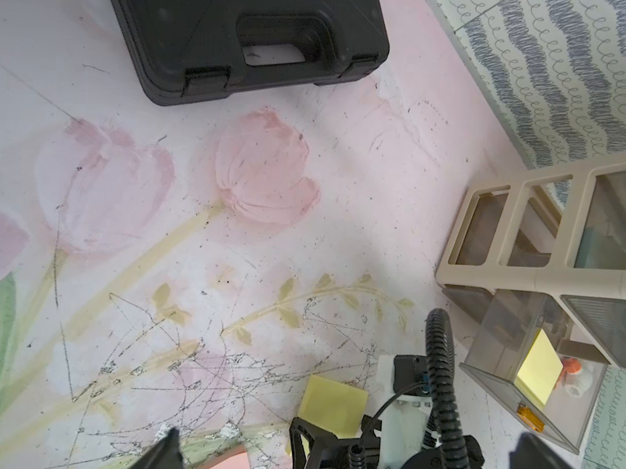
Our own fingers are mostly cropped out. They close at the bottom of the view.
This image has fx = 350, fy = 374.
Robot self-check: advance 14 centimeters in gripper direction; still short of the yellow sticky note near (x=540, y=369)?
Yes.

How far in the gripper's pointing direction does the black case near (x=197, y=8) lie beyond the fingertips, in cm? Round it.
Roughly 24 centimeters.

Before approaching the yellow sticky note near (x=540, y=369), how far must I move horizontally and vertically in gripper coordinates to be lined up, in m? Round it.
0.23 meters to the right, then 0.22 meters down.

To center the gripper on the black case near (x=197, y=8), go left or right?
Left.

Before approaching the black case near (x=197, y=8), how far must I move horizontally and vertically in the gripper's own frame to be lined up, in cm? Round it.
11 centimeters to the left, then 12 centimeters up.

